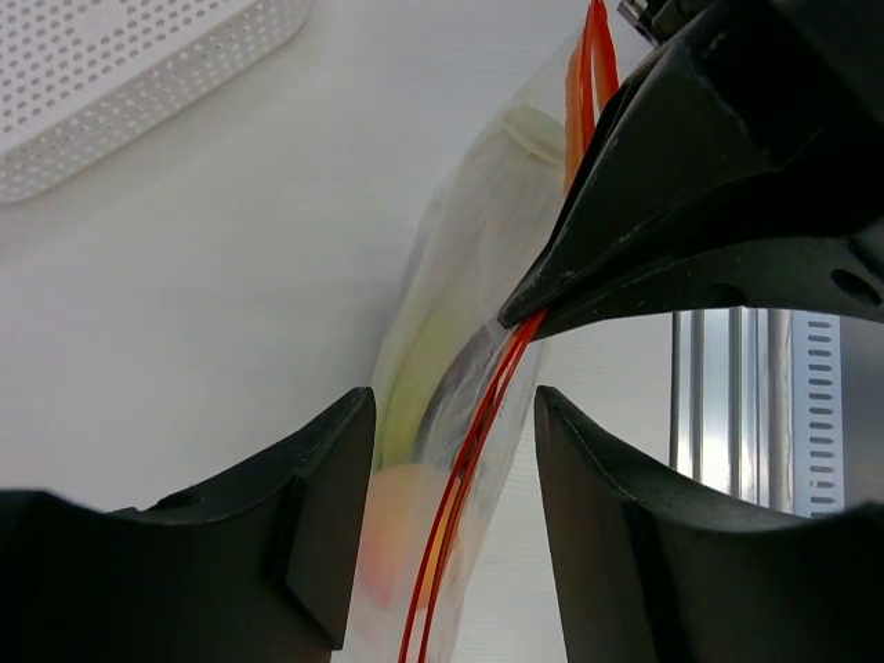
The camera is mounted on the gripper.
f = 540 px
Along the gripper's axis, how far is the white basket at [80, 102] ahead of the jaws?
About 226 mm, forward only.
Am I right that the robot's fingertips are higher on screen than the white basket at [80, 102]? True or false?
False.
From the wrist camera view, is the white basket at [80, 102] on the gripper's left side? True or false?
true
